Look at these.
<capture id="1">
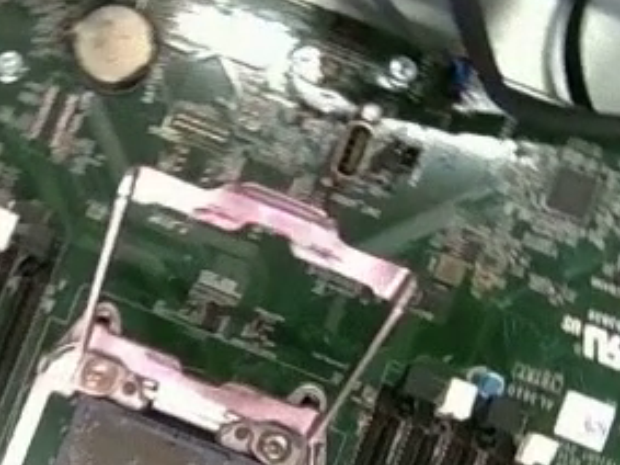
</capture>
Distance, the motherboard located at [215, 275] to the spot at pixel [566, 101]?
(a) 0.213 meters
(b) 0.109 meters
b

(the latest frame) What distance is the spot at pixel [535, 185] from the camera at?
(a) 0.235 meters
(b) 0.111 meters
a

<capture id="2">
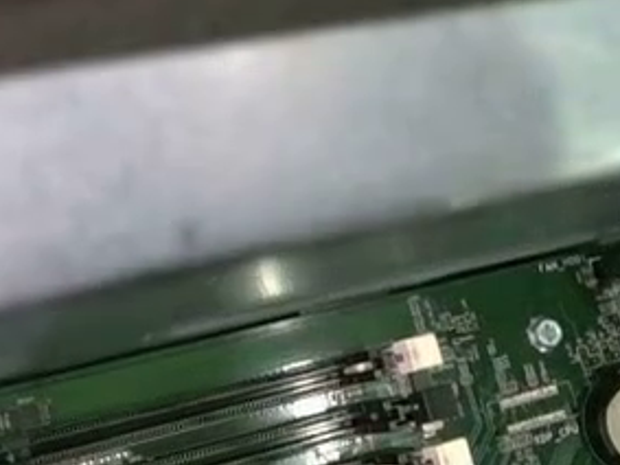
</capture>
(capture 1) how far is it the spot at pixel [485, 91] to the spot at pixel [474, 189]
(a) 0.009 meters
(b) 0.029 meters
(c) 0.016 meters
b

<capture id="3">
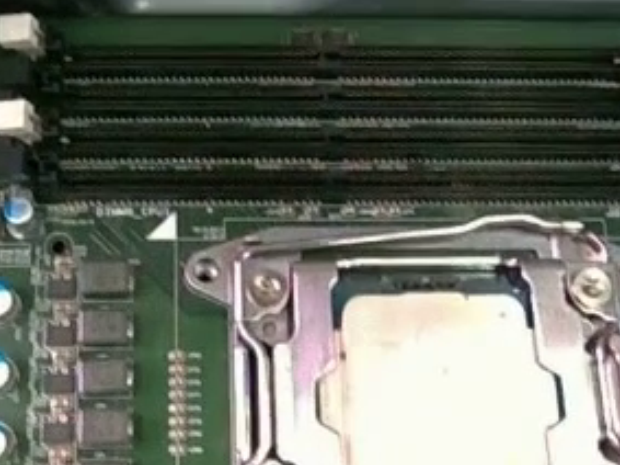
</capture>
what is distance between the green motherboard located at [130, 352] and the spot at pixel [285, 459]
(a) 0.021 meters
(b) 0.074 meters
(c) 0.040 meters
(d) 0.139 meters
c

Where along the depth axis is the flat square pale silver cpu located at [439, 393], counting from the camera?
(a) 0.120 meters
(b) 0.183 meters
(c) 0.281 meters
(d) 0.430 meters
b

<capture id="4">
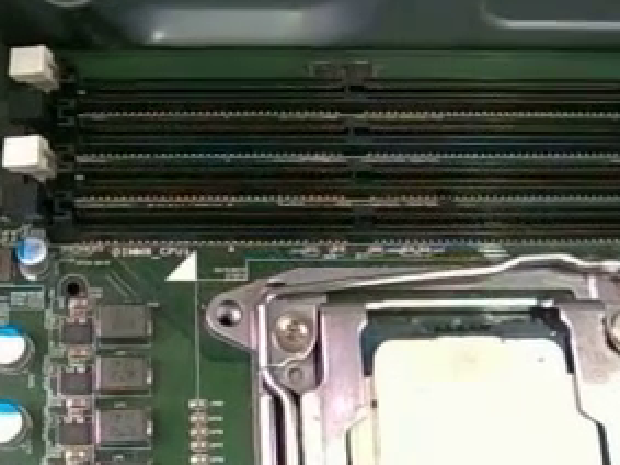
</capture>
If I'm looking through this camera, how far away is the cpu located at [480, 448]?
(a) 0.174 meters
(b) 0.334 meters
a

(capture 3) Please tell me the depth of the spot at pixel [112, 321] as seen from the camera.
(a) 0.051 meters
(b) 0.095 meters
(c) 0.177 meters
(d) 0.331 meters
c

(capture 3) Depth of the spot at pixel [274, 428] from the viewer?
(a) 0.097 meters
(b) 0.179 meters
b

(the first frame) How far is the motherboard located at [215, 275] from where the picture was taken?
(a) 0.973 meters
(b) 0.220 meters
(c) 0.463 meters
b

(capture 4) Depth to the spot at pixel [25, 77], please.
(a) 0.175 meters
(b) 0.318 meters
a

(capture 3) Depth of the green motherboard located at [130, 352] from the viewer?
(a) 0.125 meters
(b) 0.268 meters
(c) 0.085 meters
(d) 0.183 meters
d

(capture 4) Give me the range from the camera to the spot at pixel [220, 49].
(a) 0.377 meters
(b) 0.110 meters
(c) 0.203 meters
c

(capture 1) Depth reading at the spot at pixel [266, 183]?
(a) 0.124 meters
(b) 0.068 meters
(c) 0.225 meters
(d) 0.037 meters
c

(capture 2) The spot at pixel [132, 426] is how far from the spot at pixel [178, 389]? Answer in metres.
0.012 meters

